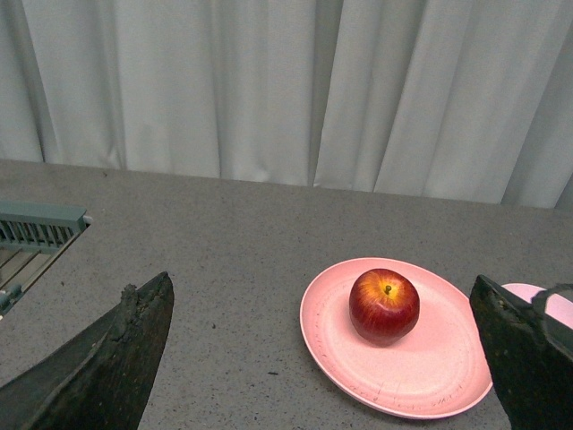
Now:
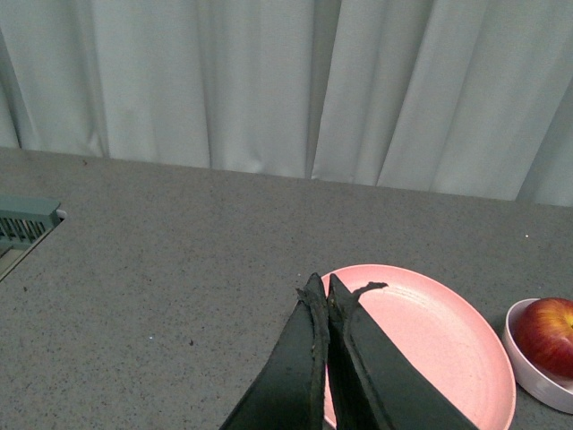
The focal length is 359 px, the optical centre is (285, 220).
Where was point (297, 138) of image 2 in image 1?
[300, 149]
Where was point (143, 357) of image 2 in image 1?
[172, 339]
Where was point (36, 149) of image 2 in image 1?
[59, 162]
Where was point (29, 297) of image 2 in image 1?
[66, 290]
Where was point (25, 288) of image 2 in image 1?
[62, 283]
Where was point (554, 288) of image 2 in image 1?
[535, 278]
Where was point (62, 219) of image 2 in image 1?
[88, 224]
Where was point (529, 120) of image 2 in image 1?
[509, 130]
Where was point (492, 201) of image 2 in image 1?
[480, 204]
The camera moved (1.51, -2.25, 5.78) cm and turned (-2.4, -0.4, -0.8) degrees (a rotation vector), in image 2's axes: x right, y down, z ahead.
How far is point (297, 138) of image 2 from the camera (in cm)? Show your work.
Match in image 1: (300, 149)
Lens distortion: small
Without the rotation = (300, 149) rotated by (2.4, 0.4, 0.8) degrees = (304, 133)
Parallax in x = 304 - 297 = 7 px, too small to triangulate
Depth by eye ≈ 64.3 cm
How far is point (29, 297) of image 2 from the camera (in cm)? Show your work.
Match in image 1: (66, 290)
Lens distortion: small
Without the rotation = (66, 290) rotated by (2.4, 0.4, 0.8) degrees = (70, 271)
Parallax in x = 70 - 29 = 41 px
Pixels from centre = 70 - 285 = -215 px
Depth = (focal length · move right - pixels from centre · move ahead) / parallax = (359 · 1.51 - (-215) · 5.78) / 41 = (542.09 - (-1242.7)) / 41 = 1784.79 / 41 = 43.5 cm
